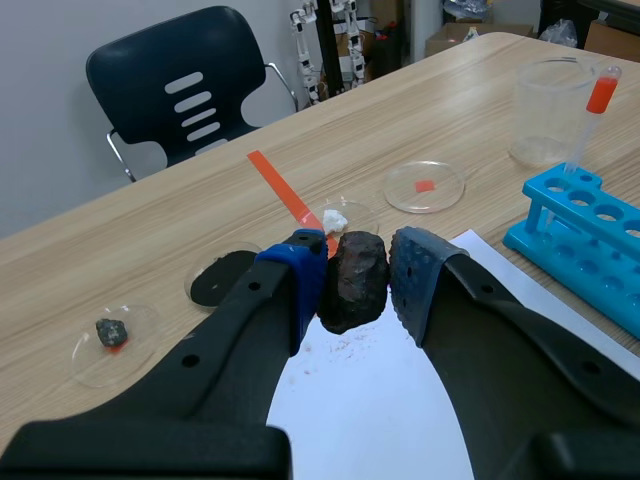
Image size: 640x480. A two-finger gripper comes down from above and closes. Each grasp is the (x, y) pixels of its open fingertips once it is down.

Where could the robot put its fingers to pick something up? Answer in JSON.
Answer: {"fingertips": [[95, 354], [135, 319]]}

